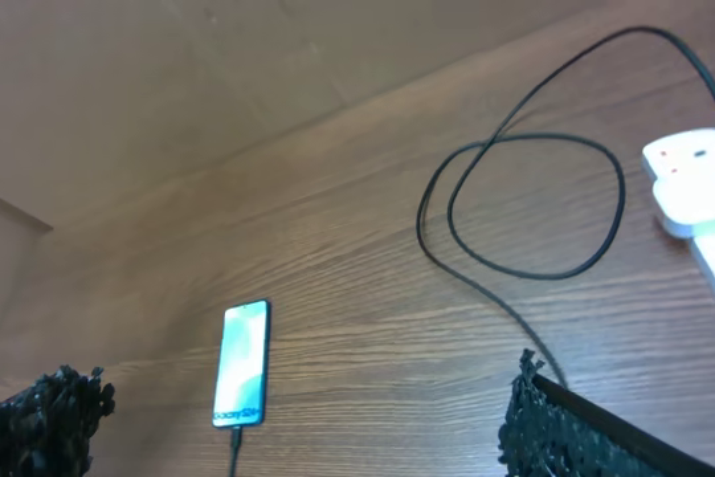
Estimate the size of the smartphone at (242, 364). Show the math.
True size ≈ 16.0 cm
Opposite edges: (237, 426), (249, 302)
Apparent size = √((249 - 237)² + (426 - 302)²) = 125 px
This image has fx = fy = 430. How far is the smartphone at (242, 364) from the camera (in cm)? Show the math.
Depth = focal length × true size / apparent size = 430 × 16.0 / 125 = 55.0 cm
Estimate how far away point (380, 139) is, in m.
0.635
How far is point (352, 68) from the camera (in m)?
0.655
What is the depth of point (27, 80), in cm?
71.0
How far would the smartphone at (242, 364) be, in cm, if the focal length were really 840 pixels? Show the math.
Depth = focal length × true size / apparent size = 840 × 16.0 / 125 = 107.5 cm
